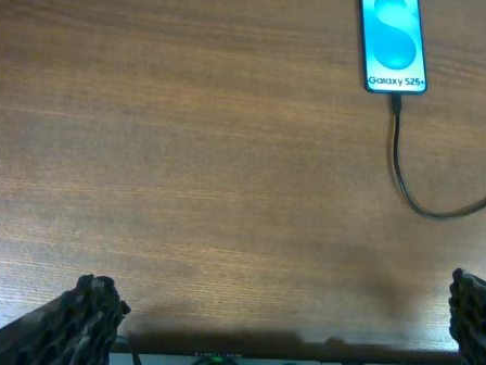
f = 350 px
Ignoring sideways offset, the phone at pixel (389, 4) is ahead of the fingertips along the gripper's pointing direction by 40.9 cm.
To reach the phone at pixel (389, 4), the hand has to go right.
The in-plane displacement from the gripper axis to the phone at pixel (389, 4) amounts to 12.5 cm right and 6.5 cm up.
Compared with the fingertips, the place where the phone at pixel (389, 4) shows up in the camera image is higher.
